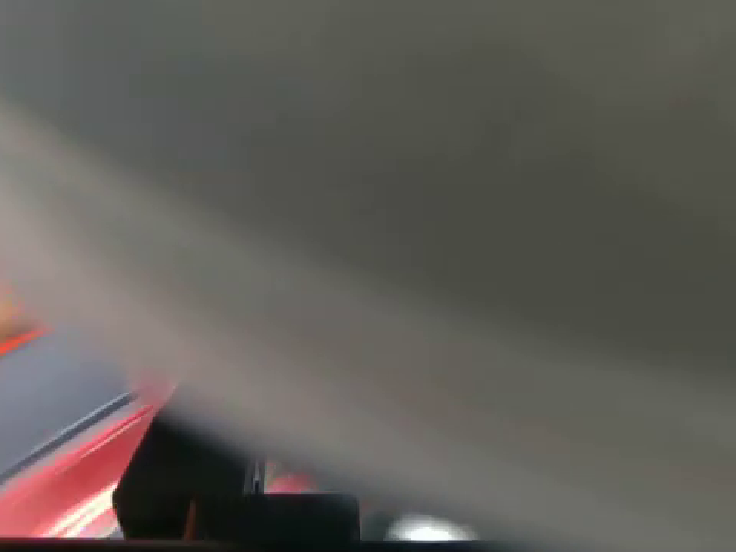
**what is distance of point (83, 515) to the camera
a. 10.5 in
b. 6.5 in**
a

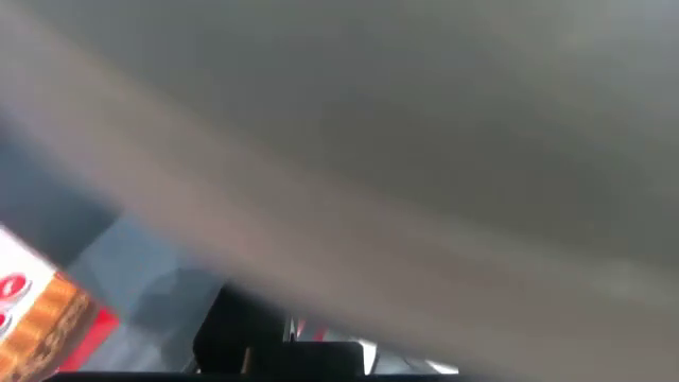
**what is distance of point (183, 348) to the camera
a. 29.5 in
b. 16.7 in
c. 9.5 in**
c

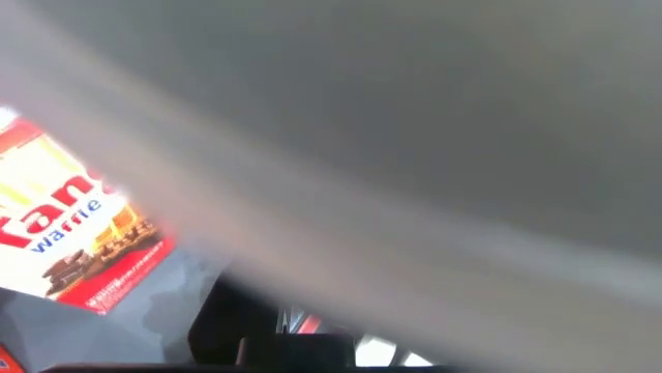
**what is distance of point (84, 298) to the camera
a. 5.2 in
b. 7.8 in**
b

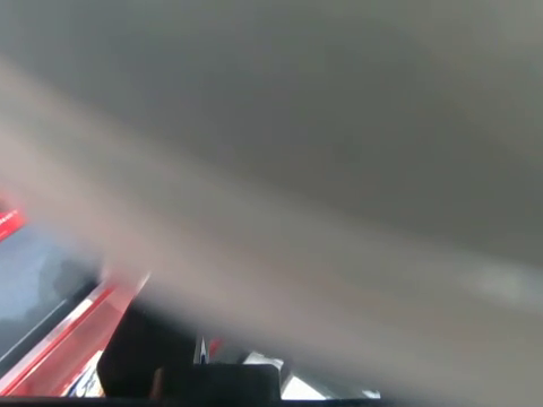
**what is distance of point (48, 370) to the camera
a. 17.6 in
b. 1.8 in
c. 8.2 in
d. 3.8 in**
c

